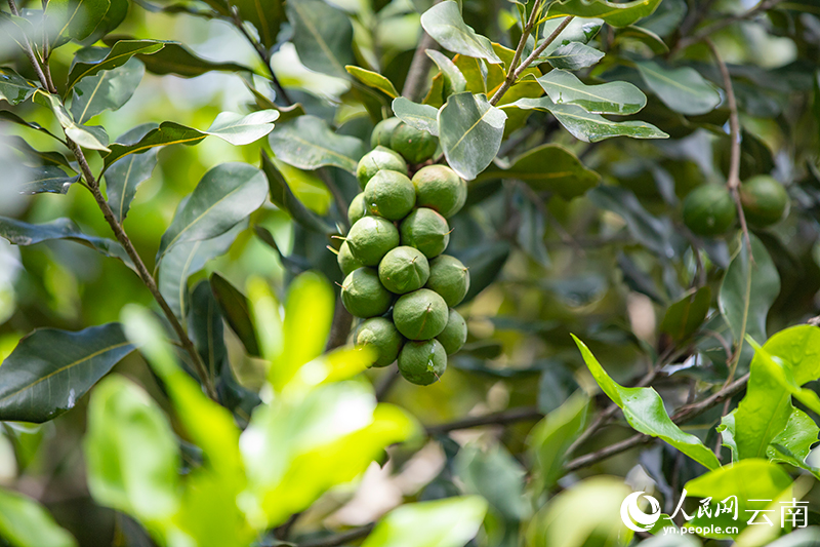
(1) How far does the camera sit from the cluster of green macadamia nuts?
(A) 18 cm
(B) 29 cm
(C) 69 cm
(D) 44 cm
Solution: (D) 44 cm
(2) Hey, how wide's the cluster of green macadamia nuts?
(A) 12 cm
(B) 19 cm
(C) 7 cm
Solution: (C) 7 cm
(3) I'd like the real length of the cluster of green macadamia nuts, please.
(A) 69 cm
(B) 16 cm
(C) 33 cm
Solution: (B) 16 cm
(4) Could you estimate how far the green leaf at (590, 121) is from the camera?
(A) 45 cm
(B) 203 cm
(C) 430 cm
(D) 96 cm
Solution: (A) 45 cm
